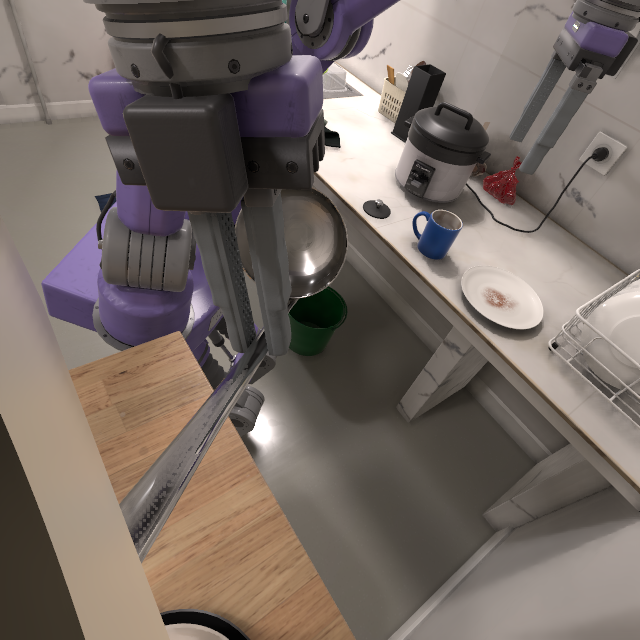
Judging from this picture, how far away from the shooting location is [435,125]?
105.5 centimetres

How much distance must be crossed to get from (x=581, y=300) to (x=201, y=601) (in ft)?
3.439

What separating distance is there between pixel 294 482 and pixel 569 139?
1349 mm

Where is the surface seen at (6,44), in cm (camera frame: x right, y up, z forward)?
(-164.2, 144.3, 212.8)

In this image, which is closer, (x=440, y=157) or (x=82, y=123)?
(x=440, y=157)

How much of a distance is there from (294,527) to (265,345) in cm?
124.1

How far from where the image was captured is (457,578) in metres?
1.221

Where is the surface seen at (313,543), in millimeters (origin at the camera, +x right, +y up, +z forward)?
(-21, -705, 1283)

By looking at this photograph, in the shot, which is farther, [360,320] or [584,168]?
[360,320]

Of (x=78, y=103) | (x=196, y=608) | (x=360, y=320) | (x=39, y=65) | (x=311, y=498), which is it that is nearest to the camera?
(x=196, y=608)

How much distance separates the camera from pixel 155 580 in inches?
16.05

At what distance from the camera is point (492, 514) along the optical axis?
1.399m

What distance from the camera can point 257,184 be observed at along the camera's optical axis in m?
0.161

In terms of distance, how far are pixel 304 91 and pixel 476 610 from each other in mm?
1118

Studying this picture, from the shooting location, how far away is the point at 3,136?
7.490 feet

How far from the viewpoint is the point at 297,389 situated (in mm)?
1623

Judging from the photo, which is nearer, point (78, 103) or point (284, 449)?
point (284, 449)

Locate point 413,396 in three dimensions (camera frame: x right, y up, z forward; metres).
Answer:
(0.353, -0.289, 1.535)

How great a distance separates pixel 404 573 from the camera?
4.196 feet

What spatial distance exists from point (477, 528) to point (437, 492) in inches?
6.66

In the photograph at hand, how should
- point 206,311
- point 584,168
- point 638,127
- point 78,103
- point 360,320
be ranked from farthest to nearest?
point 78,103, point 360,320, point 584,168, point 638,127, point 206,311

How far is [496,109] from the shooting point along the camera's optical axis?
128.2 cm

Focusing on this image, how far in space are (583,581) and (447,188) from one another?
0.932m
